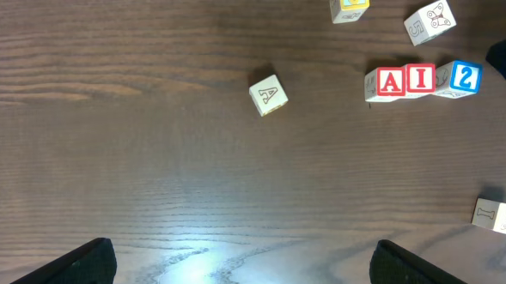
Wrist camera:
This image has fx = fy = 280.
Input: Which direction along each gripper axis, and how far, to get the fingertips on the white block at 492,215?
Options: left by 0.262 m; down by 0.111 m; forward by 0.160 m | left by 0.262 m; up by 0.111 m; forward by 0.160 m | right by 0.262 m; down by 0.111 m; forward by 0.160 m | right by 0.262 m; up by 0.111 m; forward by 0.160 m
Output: right by 0.262 m; down by 0.111 m; forward by 0.160 m
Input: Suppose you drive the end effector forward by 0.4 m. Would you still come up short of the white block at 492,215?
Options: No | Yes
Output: No
